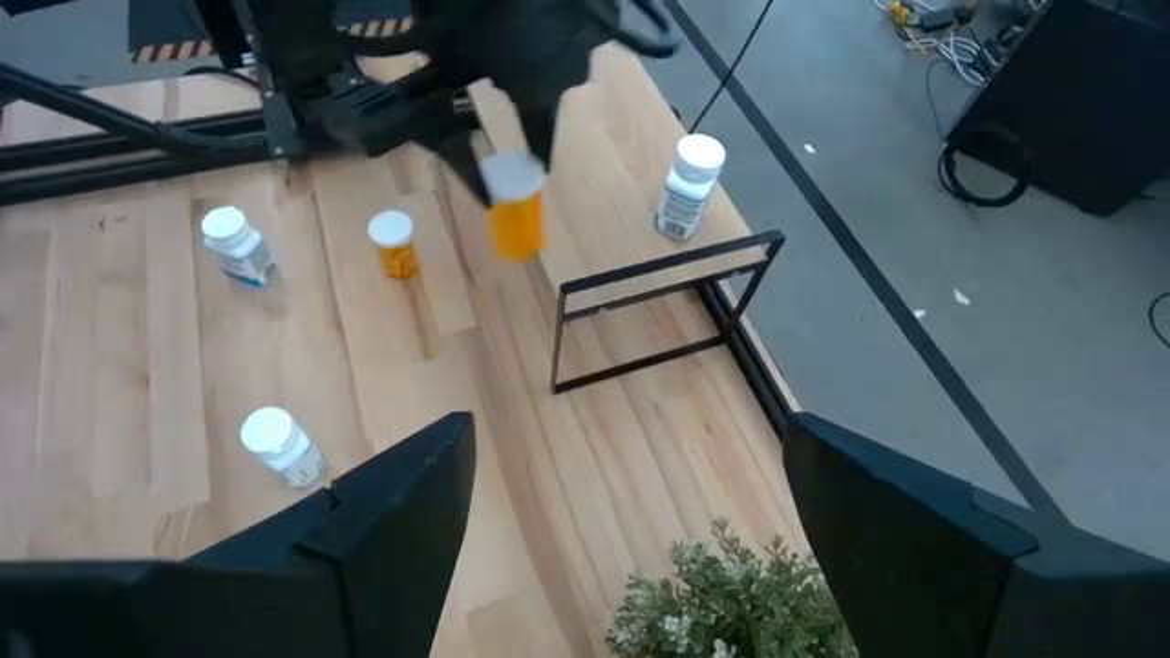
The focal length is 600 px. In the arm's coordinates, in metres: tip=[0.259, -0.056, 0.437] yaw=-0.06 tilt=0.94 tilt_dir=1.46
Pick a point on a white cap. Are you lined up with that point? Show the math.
White cap: pixel (701, 154)
Going straight down, the gripper lands at: (549, 654)
Error right in the picture ≈ 0.101 m
Error up in the picture ≈ 0.335 m
Picture right, in the arm's axes = (cos(yaw), sin(yaw)) = (cos(-0.06), sin(-0.06)) = (0.998, -0.060)
Picture up, in the arm's axes = (-sin(yaw), cos(yaw)) = (0.060, 0.998)
Move = error right × picture right + error up × picture up = 0.101 × (0.998, -0.060) + 0.335 × (0.060, 0.998) = (0.121, 0.328) m
New position = tip + move = (0.259, -0.056) + (0.121, 0.328) = (0.380, 0.272) m
Distance to move = √(0.121² + 0.328²) = 0.350 m
Lined up (within 0.02 m)? 0.350 ≥ 0.02, so no
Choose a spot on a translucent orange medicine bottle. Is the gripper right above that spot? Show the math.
Translucent orange medicine bottle: pixel (514, 172)
Going straight down, the gripper lands at: (549, 654)
Error right in the picture ≈ -0.042 m
Error up in the picture ≈ 0.259 m
Picture right, in the arm's axes = (cos(yaw), sin(yaw)) = (cos(-0.06), sin(-0.06)) = (0.998, -0.060)
Picture up, in the arm's axes = (-sin(yaw), cos(yaw)) = (0.060, 0.998)
Move = error right × picture right + error up × picture up = -0.042 × (0.998, -0.060) + 0.259 × (0.060, 0.998) = (-0.026, 0.261) m
New position = tip + move = (0.259, -0.056) + (-0.026, 0.261) = (0.233, 0.205) m
Distance to move = √((-0.026)² + 0.261²) = 0.262 m
Lined up (within 0.02 m)? 0.262 ≥ 0.02, so no
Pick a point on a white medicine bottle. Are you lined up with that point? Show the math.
White medicine bottle: pixel (275, 437)
Going straight down, the gripper lands at: (549, 654)
Error right in the picture ≈ -0.227 m
Error up in the picture ≈ 0.142 m
Picture right, in the arm's axes = (cos(yaw), sin(yaw)) = (cos(-0.06), sin(-0.06)) = (0.998, -0.060)
Picture up, in the arm's axes = (-sin(yaw), cos(yaw)) = (0.060, 0.998)
Move = error right × picture right + error up × picture up = -0.227 × (0.998, -0.060) + 0.142 × (0.060, 0.998) = (-0.218, 0.155) m
New position = tip + move = (0.259, -0.056) + (-0.218, 0.155) = (0.041, 0.099) m
Distance to move = √((-0.218)² + 0.155²) = 0.267 m
Lined up (within 0.02 m)? 0.267 ≥ 0.02, so no
